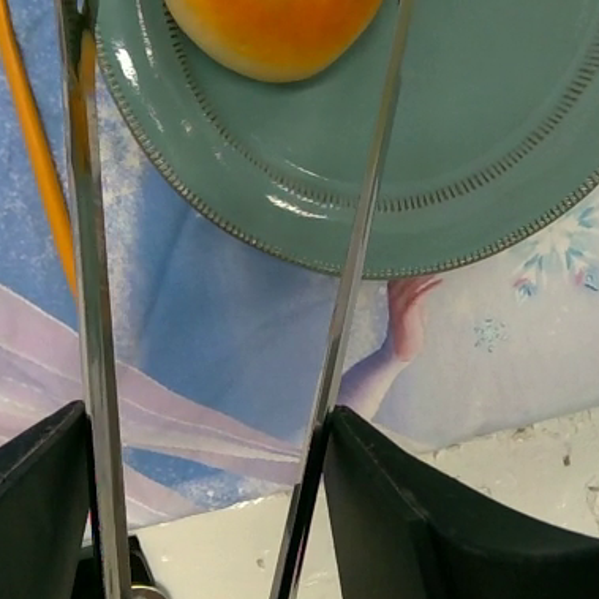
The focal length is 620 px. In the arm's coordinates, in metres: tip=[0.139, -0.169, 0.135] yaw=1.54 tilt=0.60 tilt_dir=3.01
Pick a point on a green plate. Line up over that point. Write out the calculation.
Green plate: at (544, 59)
Going straight down, the gripper lands at: (202, 303)
Gap right in the picture ~ 0.131 m
Gap up in the picture ~ 0.096 m
Picture right, in the arm's axes = (cos(yaw), sin(yaw)) = (cos(1.54), sin(1.54)) = (0.031, 1.000)
Picture up, in the arm's axes = (-sin(yaw), cos(yaw)) = (-1.000, 0.031)
Move = gap right * picture right + gap up * picture up = 0.131 * (0.031, 1.000) + 0.096 * (-1.000, 0.031) = (-0.092, 0.134) m
Target = tip + move = (0.139, -0.169) + (-0.092, 0.134) = (0.047, -0.035) m
Distance to move = sqrt((-0.092)**2 + 0.134**2) = 0.163 m
Lined up to begin with (within 0.02 m)? 0.163 >= 0.02, so no
